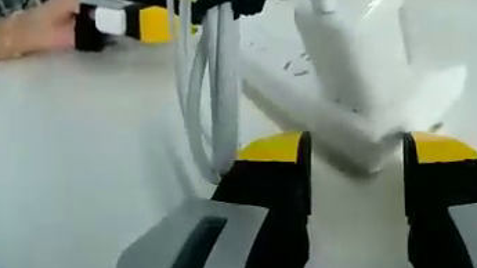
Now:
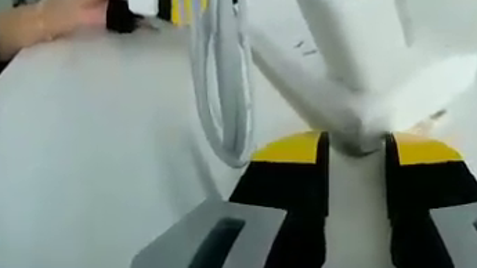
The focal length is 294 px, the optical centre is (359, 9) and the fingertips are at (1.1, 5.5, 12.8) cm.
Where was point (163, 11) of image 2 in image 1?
[132, 29]
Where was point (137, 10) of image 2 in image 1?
[104, 28]
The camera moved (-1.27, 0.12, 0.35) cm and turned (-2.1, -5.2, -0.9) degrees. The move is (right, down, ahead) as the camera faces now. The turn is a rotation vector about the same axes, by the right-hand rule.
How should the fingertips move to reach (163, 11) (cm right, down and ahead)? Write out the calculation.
In image 1: (132, 29)
Lens distortion: too large to triangulate
Estimated depth ≈ 21.1 cm
Right of the camera ≈ -16.7 cm
Down from the camera ≈ 0.2 cm
From the fingertips = (right, down, depth) - fingertips = (-16.7, 0.2, 21.1) - (1.1, 5.5, 12.8) = (-17.8, -5.3, 8.3) cm
Between the fingers? no
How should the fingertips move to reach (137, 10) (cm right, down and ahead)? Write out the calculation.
In image 1: (104, 28)
Lens distortion: too large to triangulate
Estimated depth ≈ 20.4 cm
Right of the camera ≈ -19.4 cm
Down from the camera ≈ 0.1 cm
From the fingertips = (right, down, depth) - fingertips = (-19.4, 0.1, 20.4) - (1.1, 5.5, 12.8) = (-20.5, -5.4, 7.6) cm
Between the fingers? no
